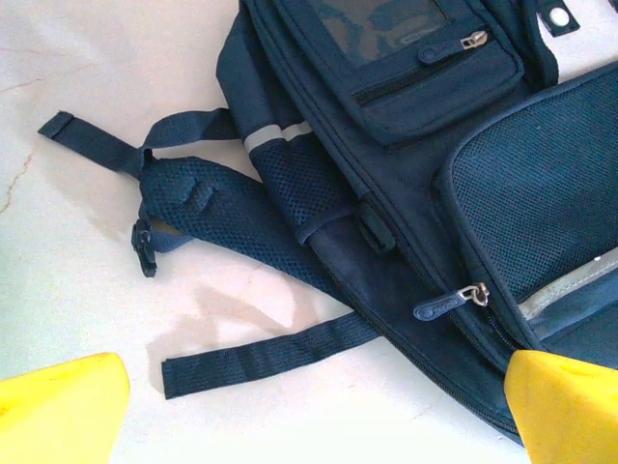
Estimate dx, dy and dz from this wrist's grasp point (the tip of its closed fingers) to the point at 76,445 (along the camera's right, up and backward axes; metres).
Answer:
(-0.049, -0.008, 0.017)

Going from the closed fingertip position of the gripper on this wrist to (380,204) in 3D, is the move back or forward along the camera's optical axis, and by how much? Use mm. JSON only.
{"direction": "forward", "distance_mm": 139}

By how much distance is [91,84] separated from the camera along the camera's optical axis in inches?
12.23

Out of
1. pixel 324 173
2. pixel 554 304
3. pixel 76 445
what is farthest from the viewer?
pixel 324 173

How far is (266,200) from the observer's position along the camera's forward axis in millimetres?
281

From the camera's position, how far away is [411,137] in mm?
235

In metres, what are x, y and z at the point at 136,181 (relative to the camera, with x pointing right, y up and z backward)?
(-0.133, 0.039, -0.291)

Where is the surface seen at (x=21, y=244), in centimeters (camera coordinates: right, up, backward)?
(-20.4, -0.9, -26.7)

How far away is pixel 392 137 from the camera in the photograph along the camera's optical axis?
0.23m

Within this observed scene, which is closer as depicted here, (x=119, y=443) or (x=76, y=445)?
(x=76, y=445)

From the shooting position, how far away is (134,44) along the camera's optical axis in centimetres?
32.7

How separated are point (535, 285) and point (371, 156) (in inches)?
4.69

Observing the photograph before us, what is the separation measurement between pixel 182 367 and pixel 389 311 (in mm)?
142

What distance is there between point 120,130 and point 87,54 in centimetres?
8.1

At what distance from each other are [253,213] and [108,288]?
0.11 metres

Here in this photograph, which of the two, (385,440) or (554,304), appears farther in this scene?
(385,440)

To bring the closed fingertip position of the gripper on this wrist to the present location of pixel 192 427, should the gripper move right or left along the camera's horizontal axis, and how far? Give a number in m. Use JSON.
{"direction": "left", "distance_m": 0.078}

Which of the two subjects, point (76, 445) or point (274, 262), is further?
point (274, 262)

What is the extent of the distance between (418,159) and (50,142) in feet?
0.91

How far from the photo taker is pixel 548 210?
8.74 inches

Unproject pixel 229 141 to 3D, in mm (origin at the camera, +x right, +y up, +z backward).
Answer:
(-64, 72, -304)

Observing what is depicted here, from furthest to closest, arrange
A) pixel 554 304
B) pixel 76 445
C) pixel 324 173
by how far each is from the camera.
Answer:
pixel 324 173
pixel 554 304
pixel 76 445

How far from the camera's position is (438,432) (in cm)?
26.4

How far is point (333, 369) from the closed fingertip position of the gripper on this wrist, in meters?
0.18

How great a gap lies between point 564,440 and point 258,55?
0.28 m

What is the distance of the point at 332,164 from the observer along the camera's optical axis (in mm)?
260

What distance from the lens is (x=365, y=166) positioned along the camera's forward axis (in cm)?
24.1
